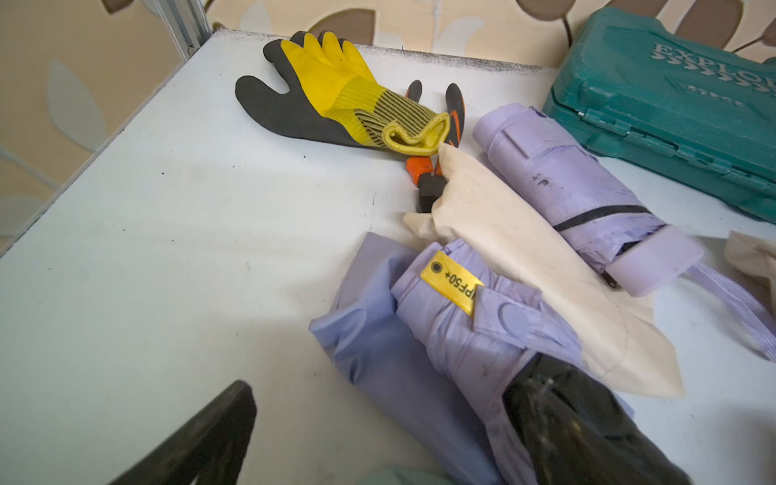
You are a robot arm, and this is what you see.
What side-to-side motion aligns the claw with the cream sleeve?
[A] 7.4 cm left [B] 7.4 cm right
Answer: B
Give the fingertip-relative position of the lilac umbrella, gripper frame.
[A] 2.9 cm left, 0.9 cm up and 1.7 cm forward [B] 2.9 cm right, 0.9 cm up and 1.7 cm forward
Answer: B
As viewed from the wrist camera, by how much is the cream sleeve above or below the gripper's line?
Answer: 0.9 cm up.
